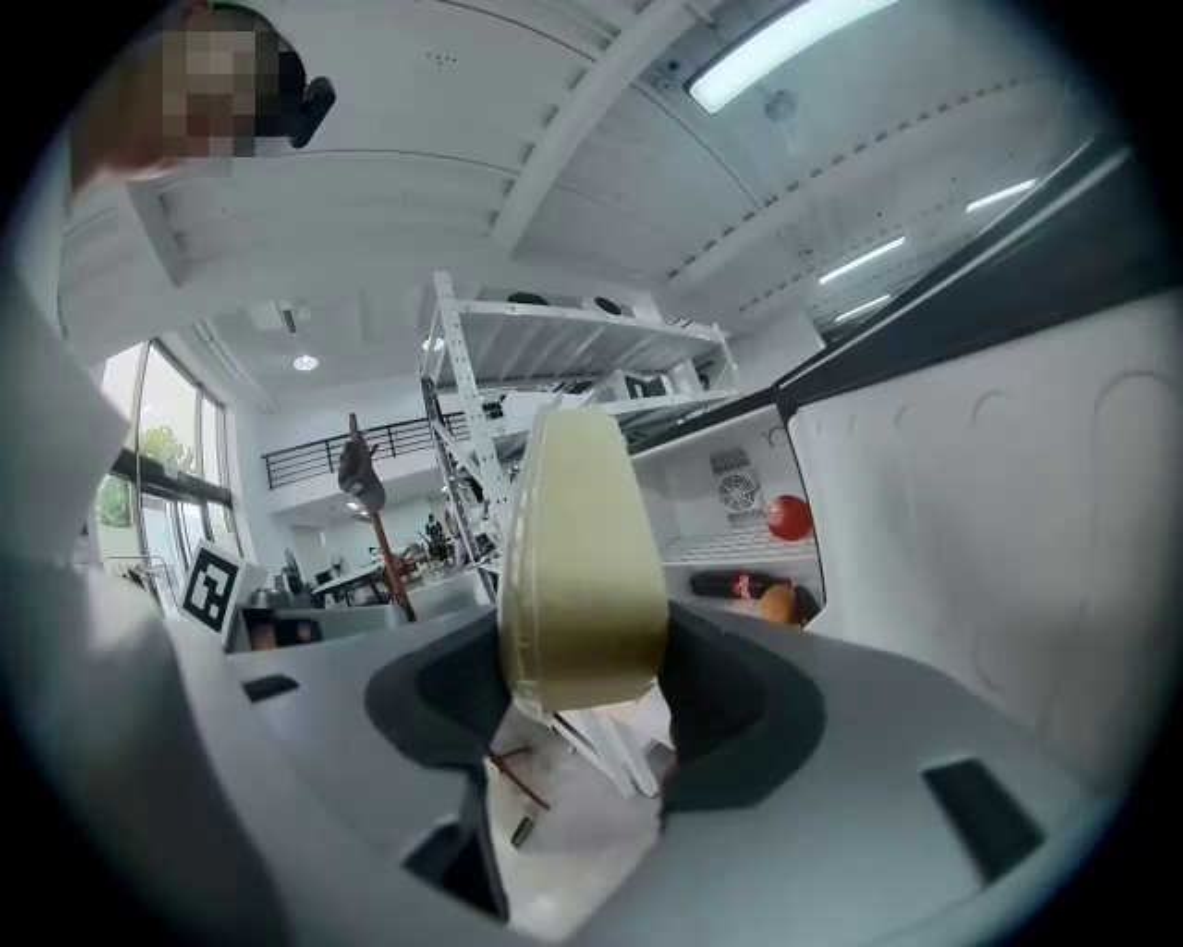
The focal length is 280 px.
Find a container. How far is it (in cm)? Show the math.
Position in the image: (581, 553)
Endpoints: (501, 559), (658, 559)
Apparent size = 658 - 501 = 157 px
Real size ≈ 4.9 cm
Distance from the camera = focal length * real size / apparent size = 280 * 4.9 / 157 = 8.7 cm
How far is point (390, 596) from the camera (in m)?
2.141
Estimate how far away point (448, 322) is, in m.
0.727
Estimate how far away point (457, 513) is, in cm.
114.3
